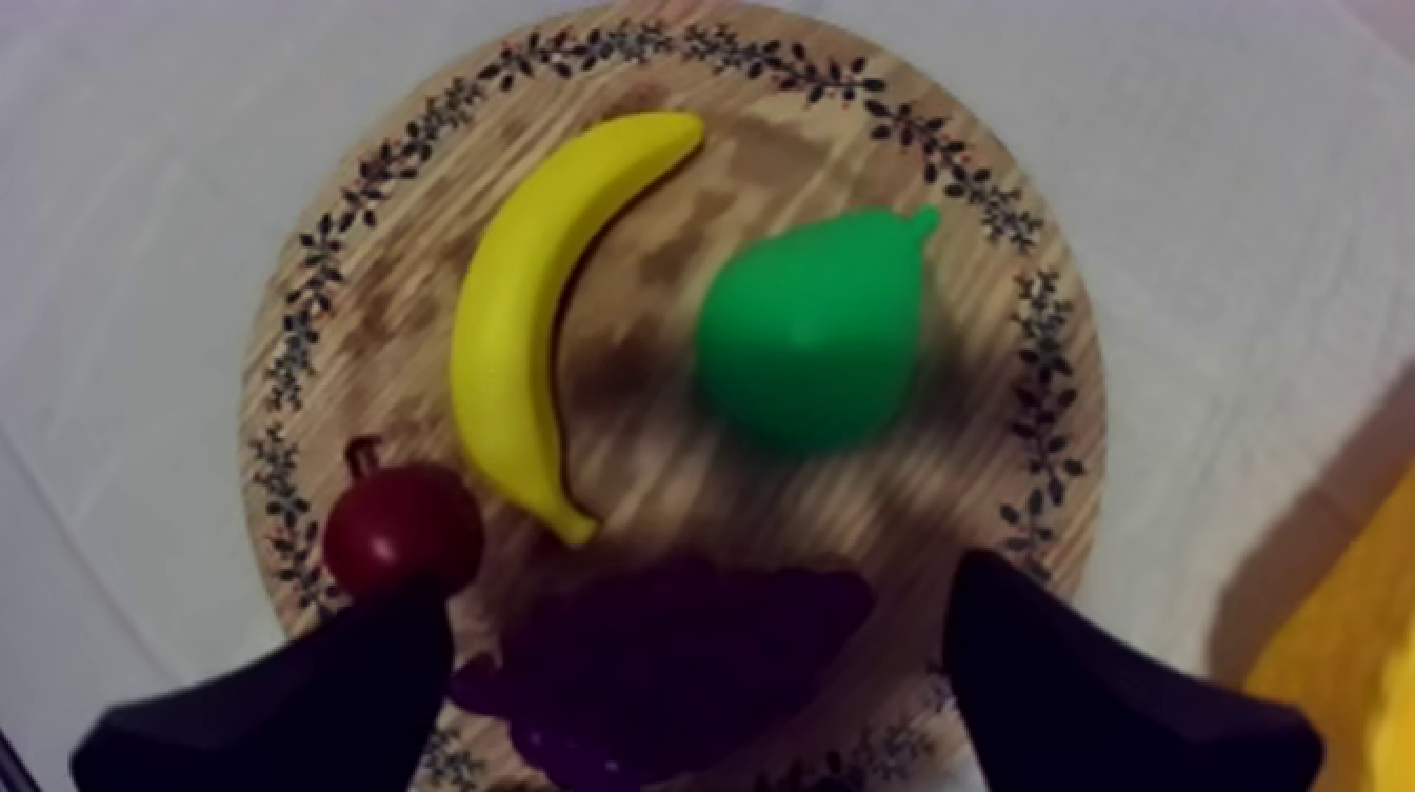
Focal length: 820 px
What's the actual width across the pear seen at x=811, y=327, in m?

Maybe 0.066 metres.

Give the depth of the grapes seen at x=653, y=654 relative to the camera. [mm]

The grapes seen at x=653, y=654 sits about 219 millimetres away.

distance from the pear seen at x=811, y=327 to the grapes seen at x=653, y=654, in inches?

approx 4.0 inches

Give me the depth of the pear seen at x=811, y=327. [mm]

Roughly 223 millimetres from the viewpoint.

